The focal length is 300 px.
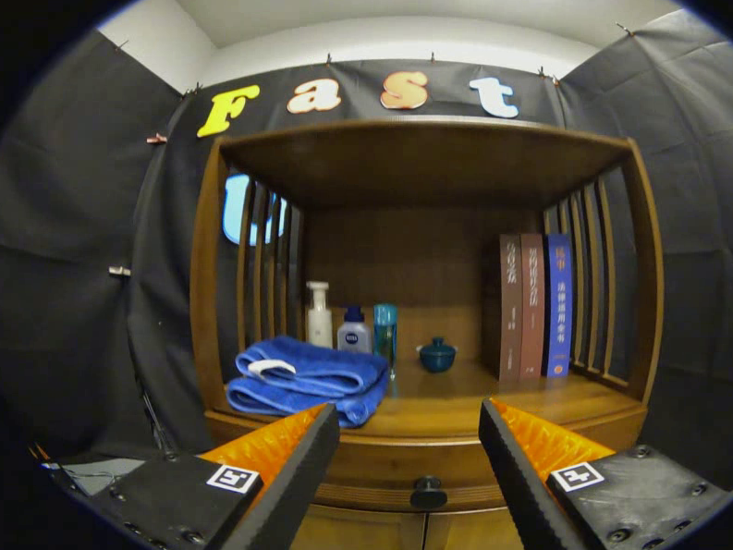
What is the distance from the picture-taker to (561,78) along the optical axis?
3.135ft

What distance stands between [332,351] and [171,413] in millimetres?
1079

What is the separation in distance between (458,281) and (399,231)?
170mm

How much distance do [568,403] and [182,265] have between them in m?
1.207

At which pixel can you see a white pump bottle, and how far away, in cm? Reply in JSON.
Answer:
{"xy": [318, 315], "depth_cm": 50.7}

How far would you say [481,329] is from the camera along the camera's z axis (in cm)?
58.1

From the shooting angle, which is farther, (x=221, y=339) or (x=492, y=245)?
(x=221, y=339)

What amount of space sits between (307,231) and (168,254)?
0.750 metres

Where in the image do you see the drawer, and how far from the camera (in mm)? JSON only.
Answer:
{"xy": [403, 472], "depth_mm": 257}

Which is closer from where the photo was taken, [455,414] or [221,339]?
[455,414]

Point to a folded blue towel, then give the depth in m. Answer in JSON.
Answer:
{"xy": [308, 380], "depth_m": 0.326}

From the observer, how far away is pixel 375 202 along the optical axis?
1.946ft

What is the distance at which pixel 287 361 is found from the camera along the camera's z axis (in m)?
0.363

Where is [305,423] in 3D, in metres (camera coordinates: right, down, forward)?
(-0.030, 0.077, 0.121)

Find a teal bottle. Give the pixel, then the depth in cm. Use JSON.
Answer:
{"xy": [385, 331], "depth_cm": 48.0}

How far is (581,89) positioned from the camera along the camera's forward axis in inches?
32.60

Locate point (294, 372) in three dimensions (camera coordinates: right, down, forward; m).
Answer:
(-0.087, 0.127, 0.329)

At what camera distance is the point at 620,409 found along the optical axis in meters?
0.226

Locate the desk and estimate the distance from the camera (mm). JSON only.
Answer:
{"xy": [449, 409], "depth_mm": 328}

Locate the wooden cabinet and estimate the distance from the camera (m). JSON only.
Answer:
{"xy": [648, 308], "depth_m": 0.233}

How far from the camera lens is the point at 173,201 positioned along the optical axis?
1028 millimetres

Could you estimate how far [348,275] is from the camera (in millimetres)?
634

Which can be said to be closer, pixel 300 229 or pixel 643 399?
pixel 643 399
